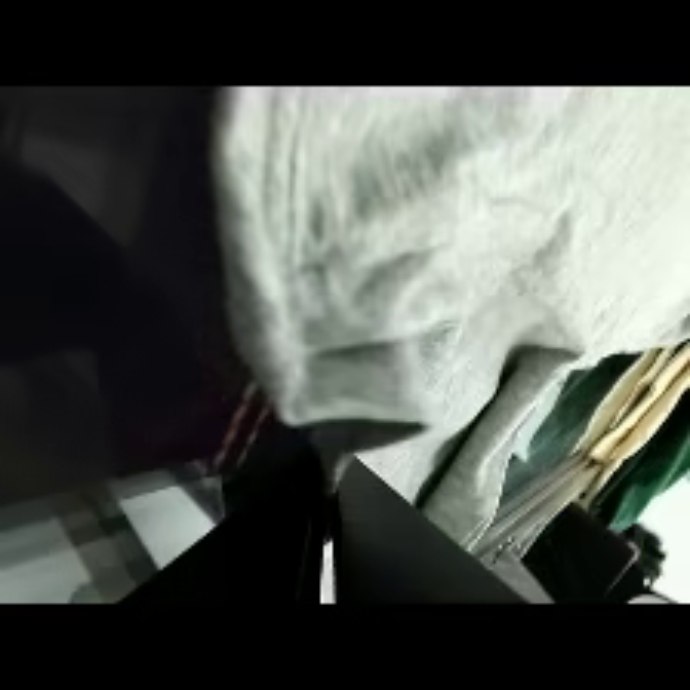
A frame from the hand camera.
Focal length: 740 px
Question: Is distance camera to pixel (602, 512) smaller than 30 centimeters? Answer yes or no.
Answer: no

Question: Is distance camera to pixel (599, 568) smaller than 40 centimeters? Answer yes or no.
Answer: no

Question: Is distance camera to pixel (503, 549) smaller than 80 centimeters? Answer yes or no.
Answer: yes

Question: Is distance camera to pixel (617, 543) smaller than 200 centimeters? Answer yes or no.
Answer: yes

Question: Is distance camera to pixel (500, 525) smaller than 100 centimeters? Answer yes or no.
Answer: yes

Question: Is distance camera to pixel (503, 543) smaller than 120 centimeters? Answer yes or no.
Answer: yes

